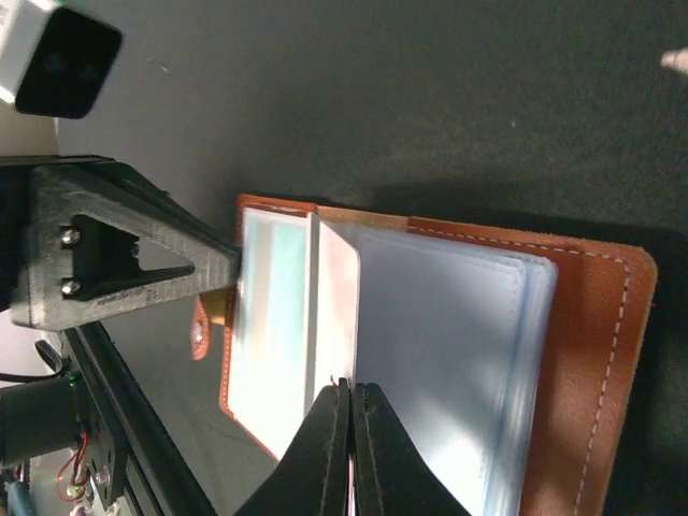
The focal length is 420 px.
(1) What depth would a depth sensor at the camera report for the pocket pages at 452,355?
A) 0.171 metres
B) 0.104 metres
Solution: B
(2) Tell me the distance from the viewpoint to the pale pink credit card at 338,306.
A) 0.225 metres
B) 0.125 metres
Solution: B
(3) For pixel 175,170 and pixel 111,292, whose distance to the camera is larger?
A) pixel 111,292
B) pixel 175,170
Solution: B
(4) What depth would a depth sensor at the camera report for pixel 479,220?
A) 0.108 metres
B) 0.069 metres
Solution: A
(5) I need to know which of pixel 111,200 and pixel 452,319 is farther from the camera.
A) pixel 111,200
B) pixel 452,319
Solution: A
(6) At what distance from the camera does pixel 81,349 appear?
A) 1.773 metres
B) 0.393 metres
C) 0.834 metres
D) 3.768 metres
Solution: B
